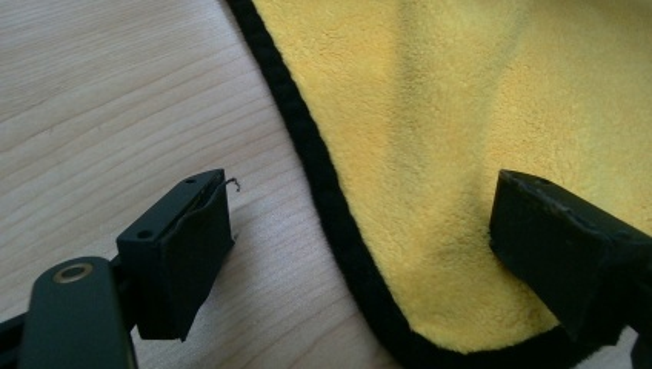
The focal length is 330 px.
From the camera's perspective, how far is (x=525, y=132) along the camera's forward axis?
0.12 m

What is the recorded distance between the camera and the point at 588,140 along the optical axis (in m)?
0.12

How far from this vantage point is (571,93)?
0.13 metres

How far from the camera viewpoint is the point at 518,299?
0.08 m

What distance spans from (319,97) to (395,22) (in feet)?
0.17

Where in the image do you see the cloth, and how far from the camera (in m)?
[429, 116], 0.120 m

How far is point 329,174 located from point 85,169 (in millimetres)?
84

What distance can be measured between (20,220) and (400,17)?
159 millimetres

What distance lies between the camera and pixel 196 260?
7.2 centimetres

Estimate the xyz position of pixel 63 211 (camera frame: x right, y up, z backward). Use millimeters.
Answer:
(-85, -9, -108)

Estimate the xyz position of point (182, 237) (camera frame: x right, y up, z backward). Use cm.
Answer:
(-2.9, -1.1, -6.7)

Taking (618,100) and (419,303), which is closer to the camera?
(419,303)

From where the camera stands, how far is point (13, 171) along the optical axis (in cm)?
11.4

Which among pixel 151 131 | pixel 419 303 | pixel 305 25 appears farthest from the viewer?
pixel 305 25

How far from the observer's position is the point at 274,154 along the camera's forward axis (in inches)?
4.58

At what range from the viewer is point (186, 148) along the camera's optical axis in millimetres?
118

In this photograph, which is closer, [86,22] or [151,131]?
[151,131]
